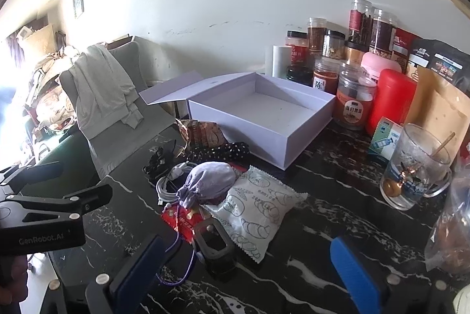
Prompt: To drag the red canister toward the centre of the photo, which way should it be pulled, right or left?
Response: left

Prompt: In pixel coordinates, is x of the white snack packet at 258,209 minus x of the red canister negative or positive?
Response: negative

